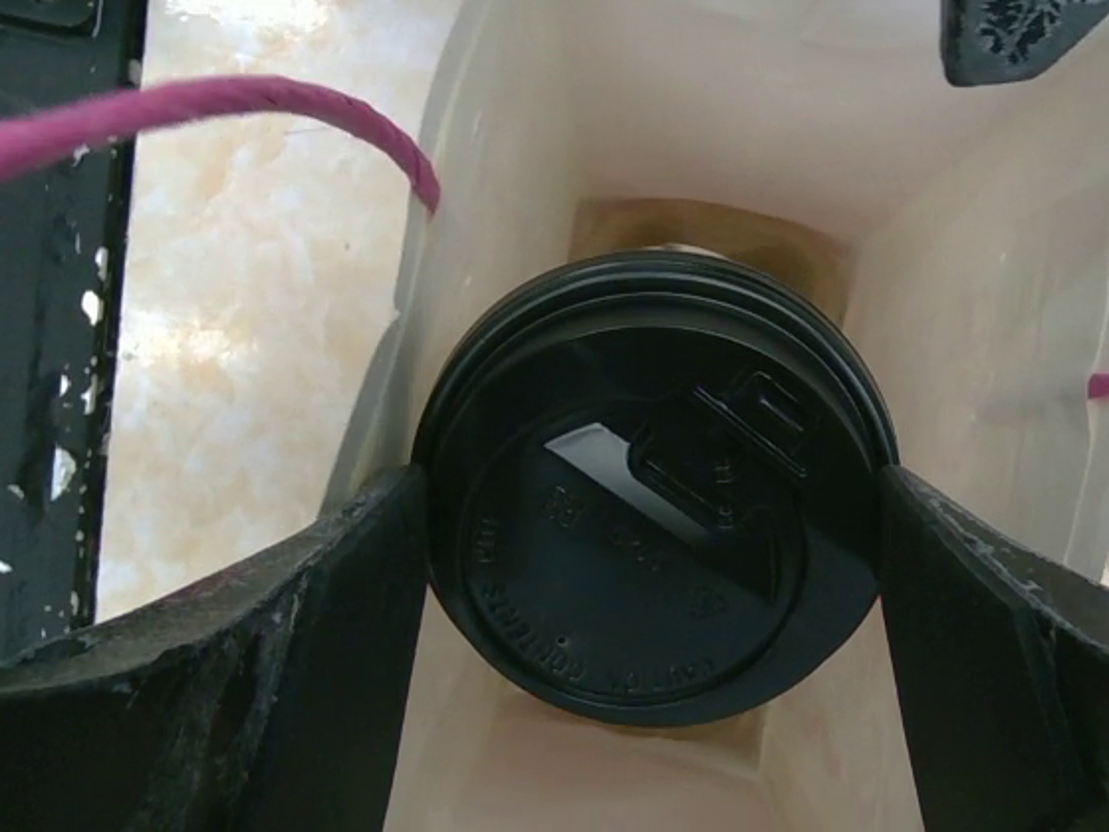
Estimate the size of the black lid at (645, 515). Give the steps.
Actual size: about 7.9 cm
Endpoints: (619, 721), (680, 254)
Size in the image = sqrt((680 - 619)^2 + (721 - 254)^2) = 471 px
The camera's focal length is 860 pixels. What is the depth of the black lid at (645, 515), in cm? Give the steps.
Depth = focal length * actual size / size in the image = 860 * 7.9 / 471 = 14.4 cm
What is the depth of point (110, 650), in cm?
7.3
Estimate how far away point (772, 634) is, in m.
0.143
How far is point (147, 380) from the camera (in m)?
0.322
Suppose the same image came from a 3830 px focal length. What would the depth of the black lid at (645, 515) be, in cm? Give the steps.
Depth = focal length * actual size / size in the image = 3830 * 7.9 / 471 = 64.2 cm
